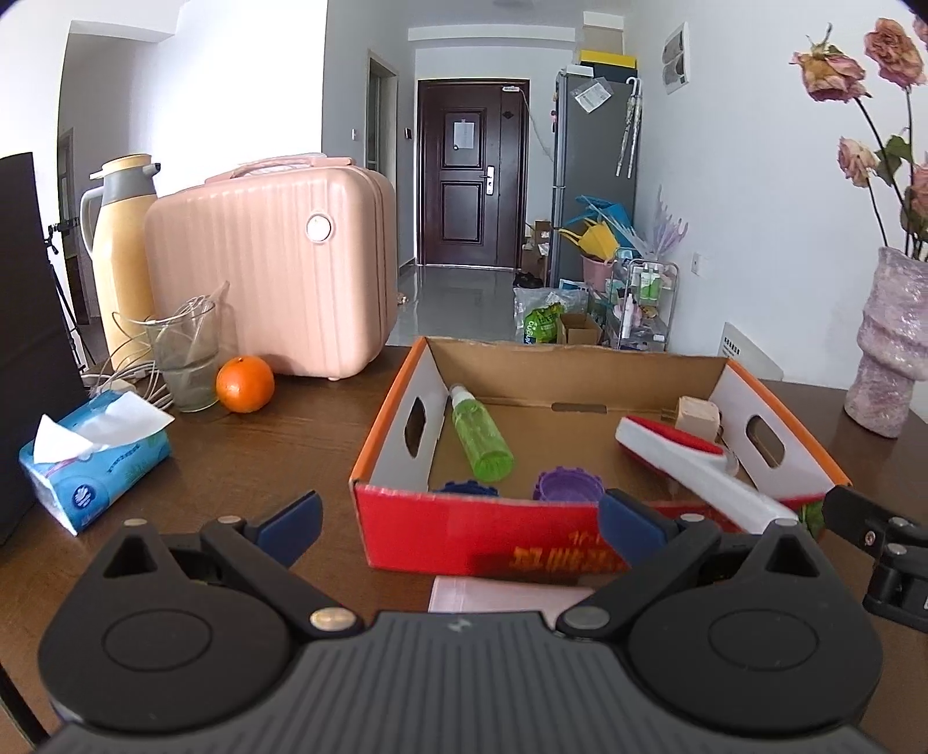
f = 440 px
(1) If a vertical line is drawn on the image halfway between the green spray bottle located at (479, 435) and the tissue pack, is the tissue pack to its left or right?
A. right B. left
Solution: B. left
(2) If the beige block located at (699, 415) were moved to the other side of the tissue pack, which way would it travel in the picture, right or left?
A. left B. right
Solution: A. left
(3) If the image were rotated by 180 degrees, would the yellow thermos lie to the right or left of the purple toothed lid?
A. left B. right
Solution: B. right
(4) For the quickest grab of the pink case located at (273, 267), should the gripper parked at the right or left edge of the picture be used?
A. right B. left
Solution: B. left
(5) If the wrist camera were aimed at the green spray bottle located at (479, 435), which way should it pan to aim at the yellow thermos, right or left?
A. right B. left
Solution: B. left
